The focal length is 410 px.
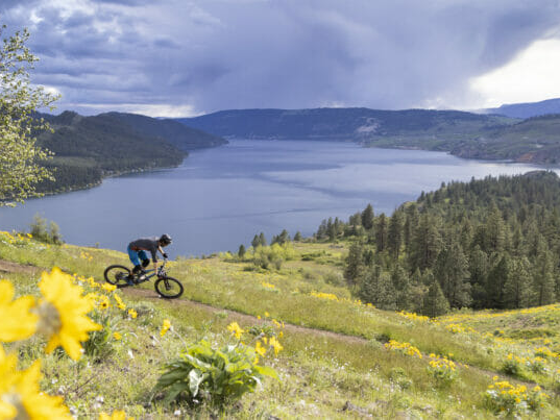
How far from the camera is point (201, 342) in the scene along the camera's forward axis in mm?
5414

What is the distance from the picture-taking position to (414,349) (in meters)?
12.6

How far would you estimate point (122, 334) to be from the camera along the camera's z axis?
640 cm

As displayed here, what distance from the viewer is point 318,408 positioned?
5952mm

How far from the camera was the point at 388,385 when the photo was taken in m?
8.82

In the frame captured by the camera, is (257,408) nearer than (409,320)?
Yes

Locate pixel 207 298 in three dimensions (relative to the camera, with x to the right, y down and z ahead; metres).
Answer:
(-2.63, 3.19, 14.66)

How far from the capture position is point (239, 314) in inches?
545

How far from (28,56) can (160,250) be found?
29.7 ft

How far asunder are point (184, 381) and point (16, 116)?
634 inches

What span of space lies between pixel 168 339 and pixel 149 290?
7.25 meters

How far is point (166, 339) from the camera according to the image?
306 inches

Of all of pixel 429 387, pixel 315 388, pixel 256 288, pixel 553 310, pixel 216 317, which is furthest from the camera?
pixel 553 310

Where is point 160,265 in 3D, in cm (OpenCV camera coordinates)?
(-423, 195, 1428)

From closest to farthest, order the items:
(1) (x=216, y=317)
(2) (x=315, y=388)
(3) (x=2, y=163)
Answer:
(2) (x=315, y=388)
(1) (x=216, y=317)
(3) (x=2, y=163)

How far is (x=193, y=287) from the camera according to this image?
15923mm

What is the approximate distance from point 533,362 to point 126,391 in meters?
15.9

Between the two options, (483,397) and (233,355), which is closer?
(233,355)

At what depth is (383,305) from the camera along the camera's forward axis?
190 feet

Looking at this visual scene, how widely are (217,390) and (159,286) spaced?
10169mm

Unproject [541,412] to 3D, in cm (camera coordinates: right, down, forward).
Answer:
(618, 480, 1004)

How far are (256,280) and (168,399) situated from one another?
21.2 metres
